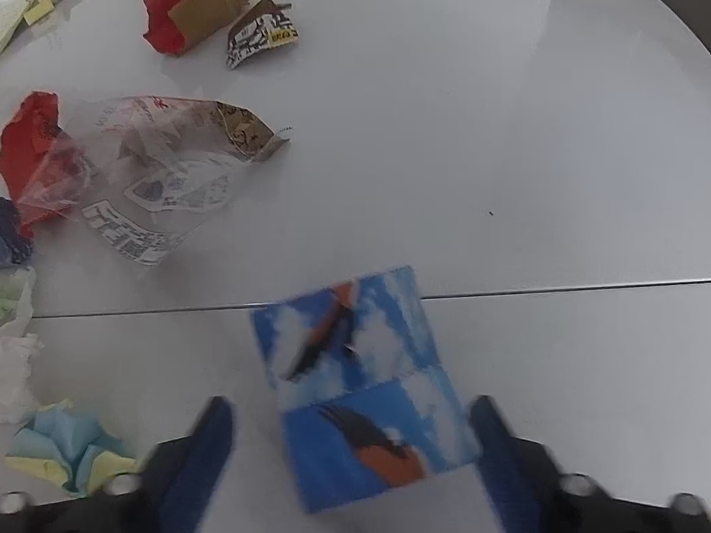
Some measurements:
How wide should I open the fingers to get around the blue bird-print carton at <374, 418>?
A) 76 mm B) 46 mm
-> B
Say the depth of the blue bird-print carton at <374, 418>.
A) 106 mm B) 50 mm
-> A
